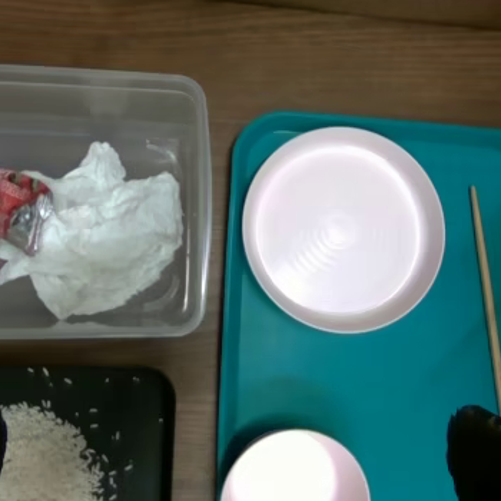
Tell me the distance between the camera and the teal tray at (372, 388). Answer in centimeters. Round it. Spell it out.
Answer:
forty-three centimetres
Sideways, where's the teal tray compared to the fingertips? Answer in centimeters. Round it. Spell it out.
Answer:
right by thirteen centimetres
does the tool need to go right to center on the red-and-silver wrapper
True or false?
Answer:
false
